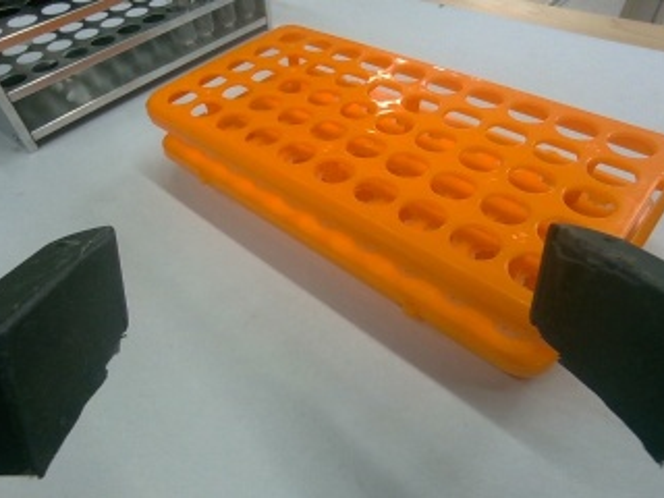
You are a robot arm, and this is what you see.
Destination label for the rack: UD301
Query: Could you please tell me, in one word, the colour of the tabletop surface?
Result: White
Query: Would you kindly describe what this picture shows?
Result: An orange plastic rack with rows of holes sits on a white surface between two dark gripper fingers, with a metal rack behind it at the upper left.
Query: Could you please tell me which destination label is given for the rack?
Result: The destination label for the rack is UD301.
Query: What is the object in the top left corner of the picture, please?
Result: It is a metal rack with rows of round holes.
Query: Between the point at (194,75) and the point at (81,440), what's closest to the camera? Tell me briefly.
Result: I'd say the point at (81,440).
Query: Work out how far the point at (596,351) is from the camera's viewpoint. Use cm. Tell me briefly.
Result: Around 8.1 centimetres.
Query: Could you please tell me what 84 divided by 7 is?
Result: It is 12.
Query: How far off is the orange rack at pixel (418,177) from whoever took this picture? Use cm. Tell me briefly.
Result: Roughly 19.3 centimetres from the viewpoint.
